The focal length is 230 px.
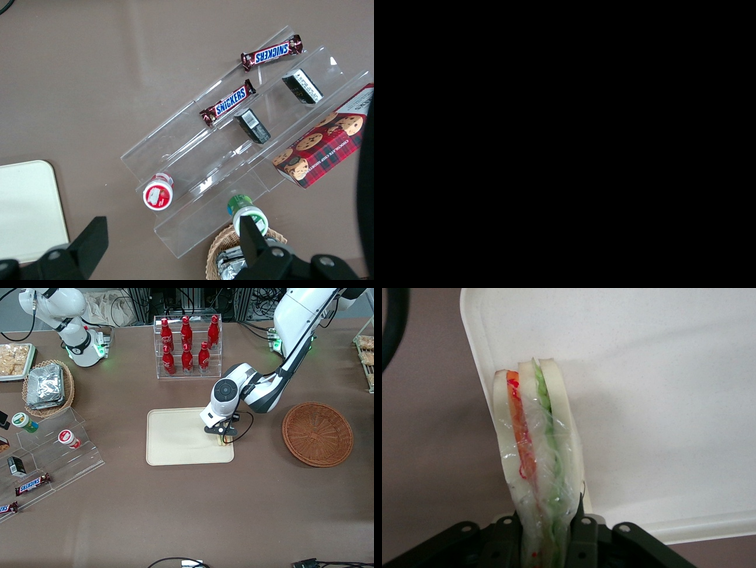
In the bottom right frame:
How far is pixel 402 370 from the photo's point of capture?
7.54 inches

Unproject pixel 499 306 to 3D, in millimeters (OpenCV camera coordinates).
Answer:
(-53, -94, 170)

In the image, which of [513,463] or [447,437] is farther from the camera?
[447,437]

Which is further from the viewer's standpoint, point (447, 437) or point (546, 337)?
point (447, 437)

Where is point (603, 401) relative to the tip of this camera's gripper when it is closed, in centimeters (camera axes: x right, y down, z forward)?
(4.0, -7.7, 2.8)

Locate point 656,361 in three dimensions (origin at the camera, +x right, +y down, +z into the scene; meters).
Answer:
(0.068, -0.055, 0.180)

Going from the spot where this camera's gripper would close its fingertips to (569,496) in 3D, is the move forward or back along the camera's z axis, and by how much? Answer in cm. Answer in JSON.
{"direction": "back", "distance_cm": 4.2}

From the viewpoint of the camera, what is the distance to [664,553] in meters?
0.09

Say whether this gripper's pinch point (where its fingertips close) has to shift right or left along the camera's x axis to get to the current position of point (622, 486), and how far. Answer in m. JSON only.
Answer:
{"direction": "right", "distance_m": 0.062}

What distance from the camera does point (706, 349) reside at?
17.6cm

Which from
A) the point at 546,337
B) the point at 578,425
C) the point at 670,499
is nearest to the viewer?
the point at 546,337

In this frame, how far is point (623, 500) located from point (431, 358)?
213 millimetres

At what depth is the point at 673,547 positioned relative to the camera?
0.785 ft

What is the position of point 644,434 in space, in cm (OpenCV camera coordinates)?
(6.5, 0.3, 19.9)

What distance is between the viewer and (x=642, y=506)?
22.2cm

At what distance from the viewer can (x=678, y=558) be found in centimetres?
9.0

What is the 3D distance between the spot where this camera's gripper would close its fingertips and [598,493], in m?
0.07

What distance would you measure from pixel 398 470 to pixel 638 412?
23.6cm

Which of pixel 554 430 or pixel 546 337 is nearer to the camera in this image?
pixel 554 430

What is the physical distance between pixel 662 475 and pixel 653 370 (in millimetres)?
98

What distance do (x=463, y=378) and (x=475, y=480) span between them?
9.8 centimetres

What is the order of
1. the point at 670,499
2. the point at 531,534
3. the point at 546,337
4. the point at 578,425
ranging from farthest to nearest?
1. the point at 670,499
2. the point at 578,425
3. the point at 546,337
4. the point at 531,534

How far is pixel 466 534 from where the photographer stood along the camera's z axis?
105 mm

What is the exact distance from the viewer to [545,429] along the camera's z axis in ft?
0.41

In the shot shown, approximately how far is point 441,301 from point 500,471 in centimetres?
15.0

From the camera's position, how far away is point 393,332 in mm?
183

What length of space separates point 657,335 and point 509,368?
0.12 metres
